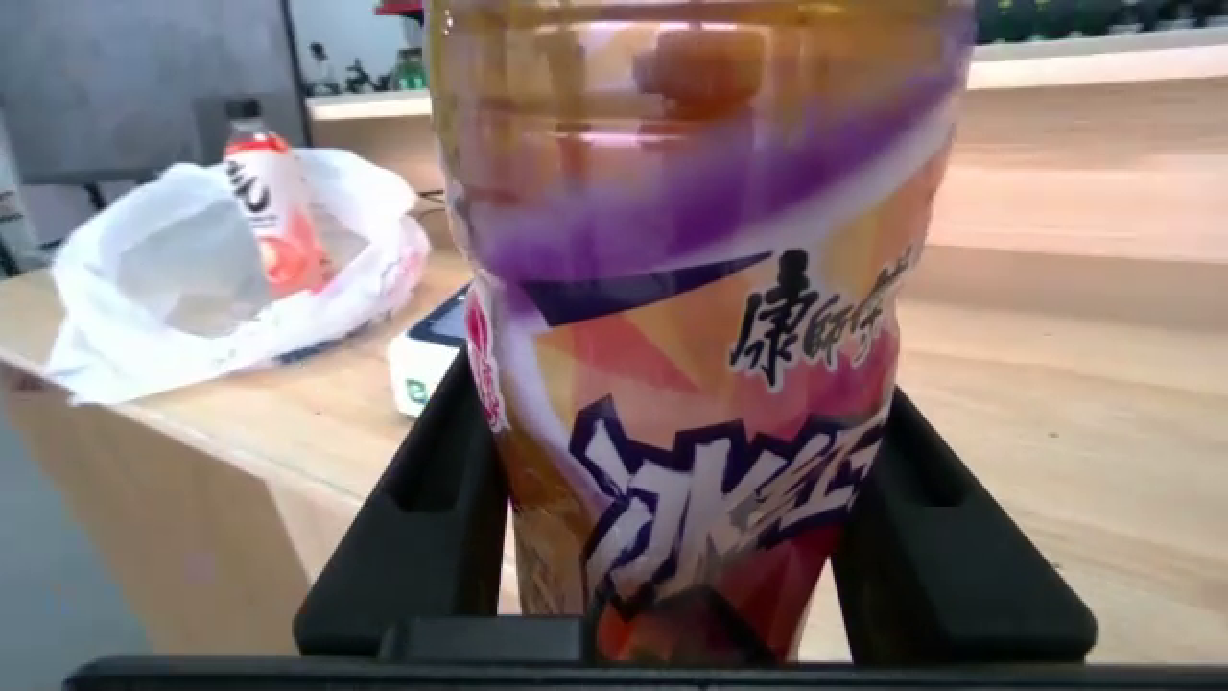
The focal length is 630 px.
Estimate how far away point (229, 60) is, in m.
0.855
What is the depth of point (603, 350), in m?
0.066
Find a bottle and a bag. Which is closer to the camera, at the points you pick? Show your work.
Bottle: pixel (261, 164), depth ≈ 59.7 cm
Bag: pixel (173, 317), depth ≈ 65.7 cm
Comparison: 59.7 < 65.7
Closer to the camera: bottle
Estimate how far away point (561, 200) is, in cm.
5.9
